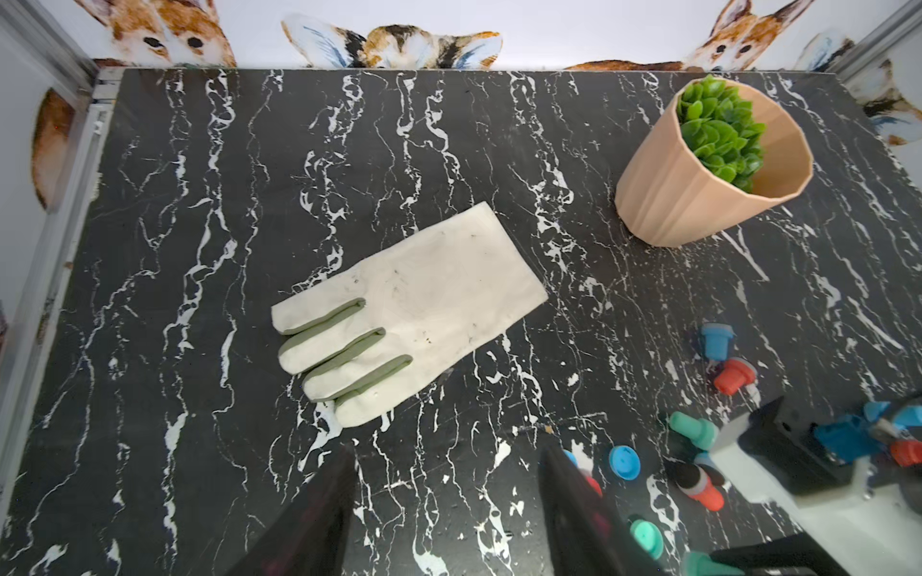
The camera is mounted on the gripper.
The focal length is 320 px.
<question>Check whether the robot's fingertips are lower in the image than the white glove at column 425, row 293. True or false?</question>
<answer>true</answer>
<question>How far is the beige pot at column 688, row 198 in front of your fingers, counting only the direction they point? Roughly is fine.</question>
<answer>0.24 meters</answer>
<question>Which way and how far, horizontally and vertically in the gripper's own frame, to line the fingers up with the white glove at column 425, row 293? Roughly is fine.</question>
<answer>left: 0.03 meters; down: 0.07 meters</answer>
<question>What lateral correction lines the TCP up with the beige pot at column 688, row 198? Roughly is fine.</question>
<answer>right: 0.22 meters</answer>
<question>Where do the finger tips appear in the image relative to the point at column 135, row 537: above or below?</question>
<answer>above</answer>
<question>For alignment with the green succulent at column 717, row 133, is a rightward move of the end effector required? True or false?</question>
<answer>true</answer>
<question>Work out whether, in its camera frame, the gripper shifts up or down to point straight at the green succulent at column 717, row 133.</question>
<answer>up</answer>
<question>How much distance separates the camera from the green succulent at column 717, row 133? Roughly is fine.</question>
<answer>0.29 meters</answer>
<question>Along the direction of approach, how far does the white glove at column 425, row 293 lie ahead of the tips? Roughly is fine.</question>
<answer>0.23 meters</answer>
